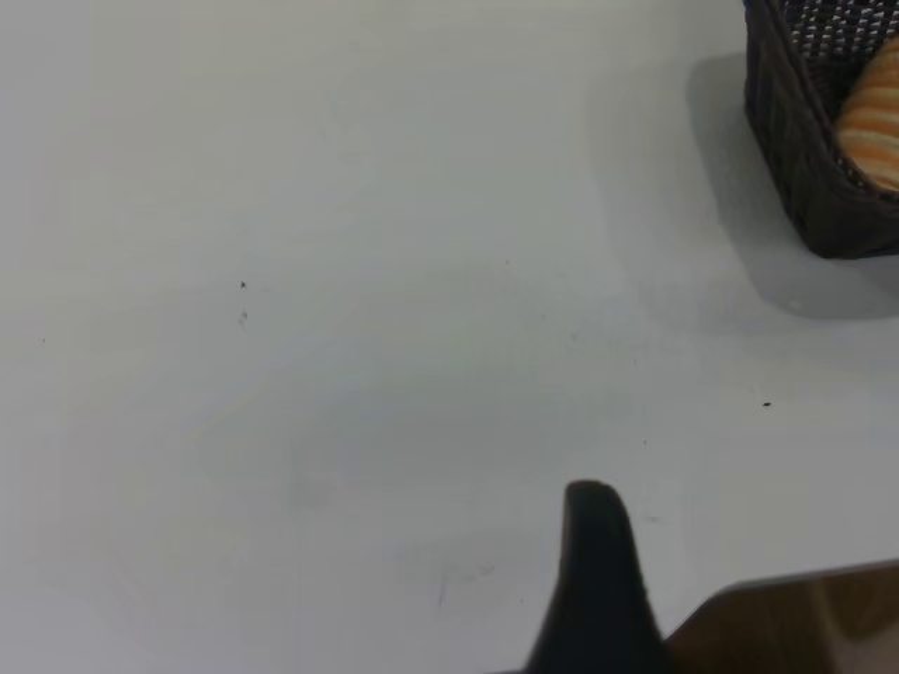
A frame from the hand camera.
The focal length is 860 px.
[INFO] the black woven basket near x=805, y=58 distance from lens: 540 millimeters
